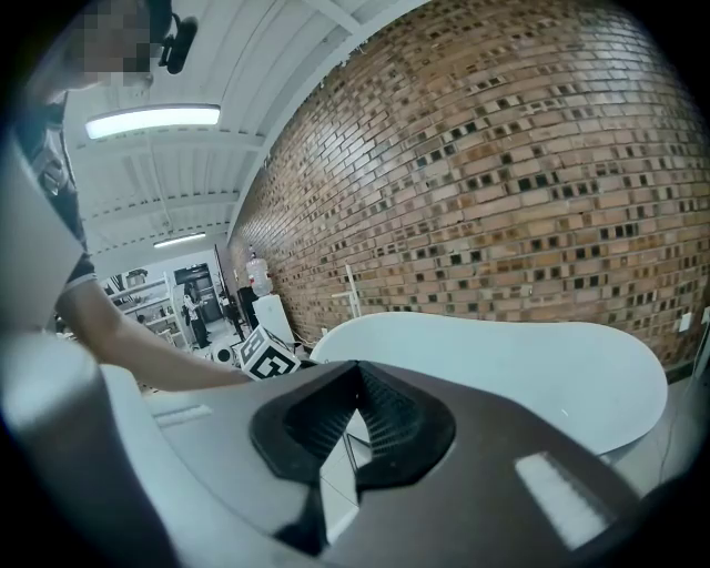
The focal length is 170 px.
> distance camera the spot at pixel (513, 246)
A rough figure will do.
533 millimetres.
> Along the viewing direction, how far away is the spot at pixel (215, 182)? A rough figure will do.
2076 millimetres.
> From where the camera sits, does the spot at pixel (260, 140) lie nearer than the spot at pixel (468, 317)?
No.
> What depth does the camera see the spot at pixel (385, 219) at? A rough figure will do.
880 millimetres.
